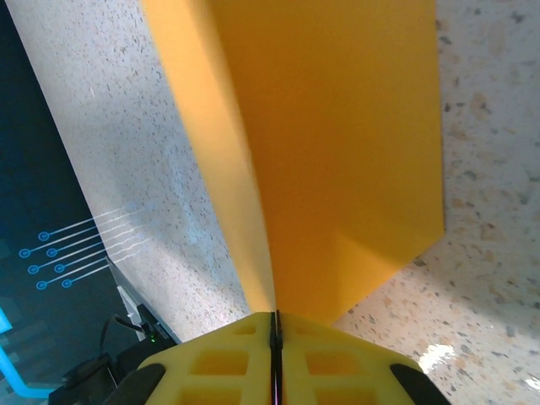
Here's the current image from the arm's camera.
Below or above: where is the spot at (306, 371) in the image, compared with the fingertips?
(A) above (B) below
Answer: (B) below
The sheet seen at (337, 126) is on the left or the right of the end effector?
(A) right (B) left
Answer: (A) right
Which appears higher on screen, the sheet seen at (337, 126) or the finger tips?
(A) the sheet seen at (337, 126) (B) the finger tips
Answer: (A) the sheet seen at (337, 126)
